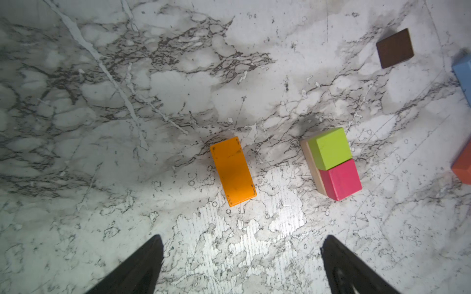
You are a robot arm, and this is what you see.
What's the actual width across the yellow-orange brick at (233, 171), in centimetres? 2.8 cm
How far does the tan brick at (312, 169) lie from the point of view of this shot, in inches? 7.0 in
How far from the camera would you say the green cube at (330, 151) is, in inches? 6.0 in
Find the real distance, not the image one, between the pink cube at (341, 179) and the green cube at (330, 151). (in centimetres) 2.8 cm
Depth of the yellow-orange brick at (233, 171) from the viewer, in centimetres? 15.6 cm
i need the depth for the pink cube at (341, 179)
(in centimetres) 15.6 cm
